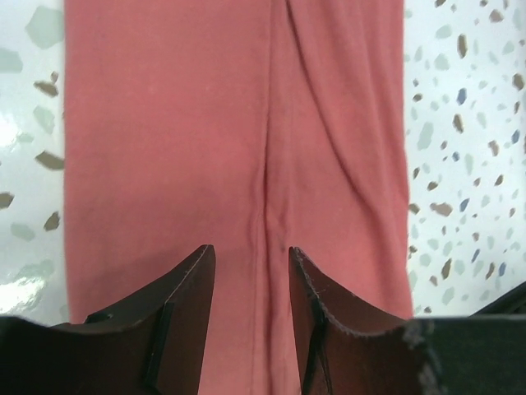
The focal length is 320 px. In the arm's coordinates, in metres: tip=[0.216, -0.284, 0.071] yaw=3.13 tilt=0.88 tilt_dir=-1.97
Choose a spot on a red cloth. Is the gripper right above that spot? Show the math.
Red cloth: pixel (234, 125)
Where the gripper would land: (214, 234)
Gap right in the picture ≈ 0.013 m
Gap up in the picture ≈ 0.069 m
Picture right, in the arm's axes = (cos(yaw), sin(yaw)) = (cos(3.13), sin(3.13)) = (-1.000, 0.012)
Picture up, in the arm's axes = (-sin(yaw), cos(yaw)) = (-0.012, -1.000)
Move = gap right × picture right + gap up × picture up = 0.013 × (-1.000, 0.012) + 0.069 × (-0.012, -1.000) = (-0.014, -0.069) m
New position = tip + move = (0.216, -0.284) + (-0.014, -0.069) = (0.202, -0.353) m
Distance to move = √((-0.014)² + (-0.069)²) = 0.070 m
Lined up (within 0.02 m)? 0.070 ≥ 0.02, so no
